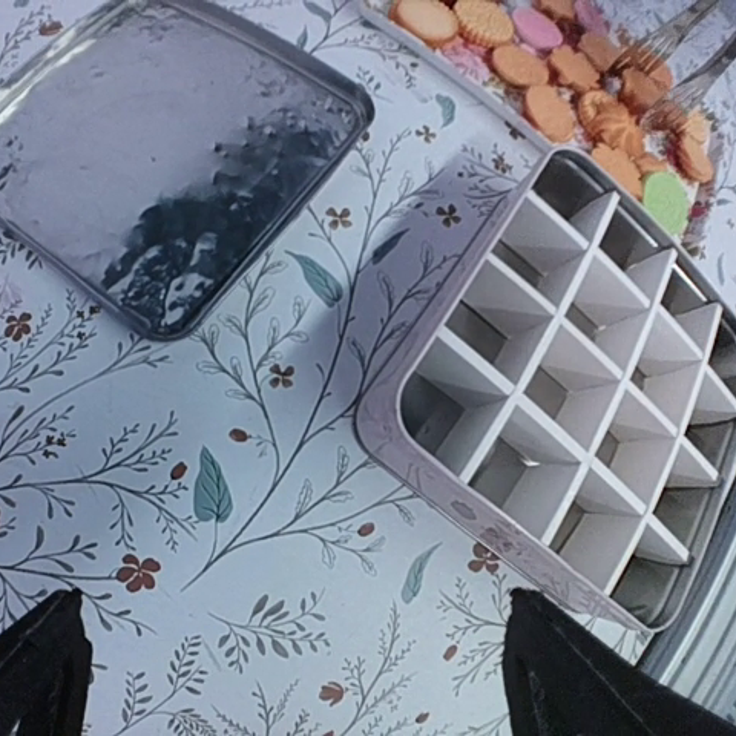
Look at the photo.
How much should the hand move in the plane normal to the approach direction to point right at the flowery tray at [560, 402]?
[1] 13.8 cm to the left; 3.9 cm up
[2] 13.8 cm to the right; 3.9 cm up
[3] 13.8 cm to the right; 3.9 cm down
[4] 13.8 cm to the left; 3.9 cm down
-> 3
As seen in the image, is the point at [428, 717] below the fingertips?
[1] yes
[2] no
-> 1
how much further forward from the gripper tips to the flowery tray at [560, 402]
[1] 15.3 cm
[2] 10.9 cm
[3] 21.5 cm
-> 1
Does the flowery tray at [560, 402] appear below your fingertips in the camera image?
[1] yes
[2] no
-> 2
